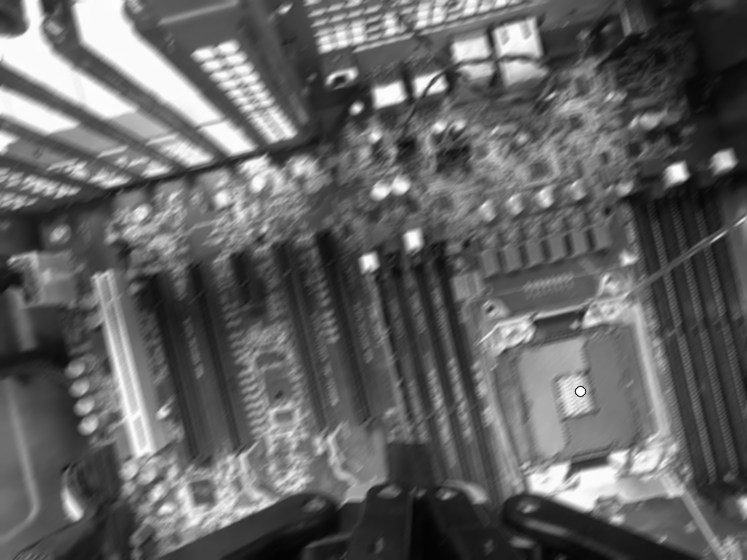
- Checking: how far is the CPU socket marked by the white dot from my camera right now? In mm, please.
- 213mm.
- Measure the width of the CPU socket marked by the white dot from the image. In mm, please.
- 79mm.
